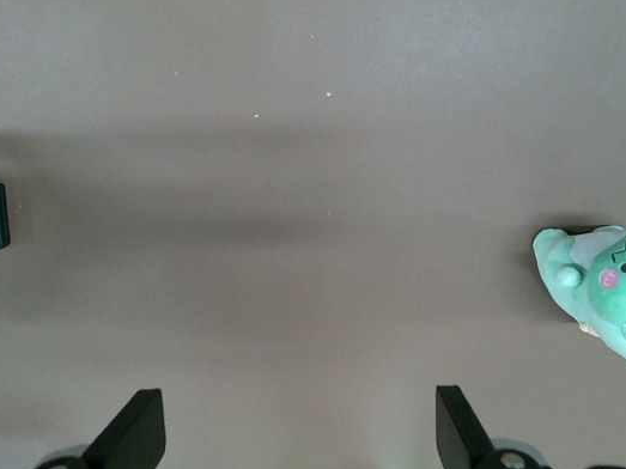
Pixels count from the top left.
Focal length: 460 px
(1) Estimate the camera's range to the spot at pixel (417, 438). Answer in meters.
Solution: 0.637
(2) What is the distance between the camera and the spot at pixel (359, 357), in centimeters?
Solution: 60.2
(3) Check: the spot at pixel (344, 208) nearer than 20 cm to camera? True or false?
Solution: False
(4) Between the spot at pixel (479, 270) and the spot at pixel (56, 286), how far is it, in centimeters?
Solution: 53.4
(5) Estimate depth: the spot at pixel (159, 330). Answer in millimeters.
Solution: 615
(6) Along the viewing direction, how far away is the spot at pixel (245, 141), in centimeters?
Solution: 52.5
